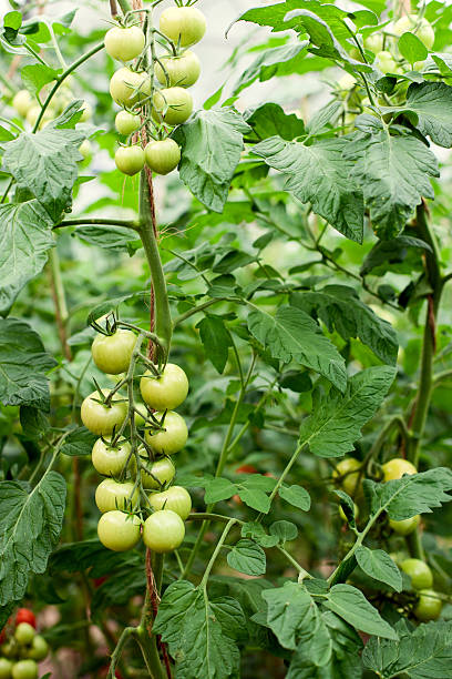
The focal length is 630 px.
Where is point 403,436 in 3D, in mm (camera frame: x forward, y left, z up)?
(939, -264, -144)

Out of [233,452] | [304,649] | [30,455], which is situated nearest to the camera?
[304,649]

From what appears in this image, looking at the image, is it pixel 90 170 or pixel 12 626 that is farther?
pixel 90 170

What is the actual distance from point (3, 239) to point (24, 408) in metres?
0.25

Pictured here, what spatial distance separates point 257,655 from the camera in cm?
134

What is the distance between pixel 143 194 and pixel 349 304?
0.95ft

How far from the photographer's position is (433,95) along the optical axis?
59 cm

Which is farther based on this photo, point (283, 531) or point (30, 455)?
point (30, 455)

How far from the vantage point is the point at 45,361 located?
719mm

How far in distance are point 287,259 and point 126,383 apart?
1.27 m

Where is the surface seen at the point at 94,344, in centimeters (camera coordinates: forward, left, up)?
(57, 12, 0)

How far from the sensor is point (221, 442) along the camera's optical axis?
138 centimetres

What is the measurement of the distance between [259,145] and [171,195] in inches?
42.8

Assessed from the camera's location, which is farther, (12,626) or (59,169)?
(12,626)

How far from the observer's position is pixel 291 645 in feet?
1.53

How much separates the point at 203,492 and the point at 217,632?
505 mm

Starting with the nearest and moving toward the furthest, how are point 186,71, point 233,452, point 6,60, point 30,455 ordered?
point 186,71, point 30,455, point 233,452, point 6,60

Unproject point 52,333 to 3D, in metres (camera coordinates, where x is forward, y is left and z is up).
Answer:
(1.48, 0.41, 0.01)

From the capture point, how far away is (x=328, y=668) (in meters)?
0.48

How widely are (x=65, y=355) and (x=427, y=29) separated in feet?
2.62

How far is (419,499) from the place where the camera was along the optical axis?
0.61 meters

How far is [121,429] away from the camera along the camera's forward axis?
53cm

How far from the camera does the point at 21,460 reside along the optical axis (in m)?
0.99
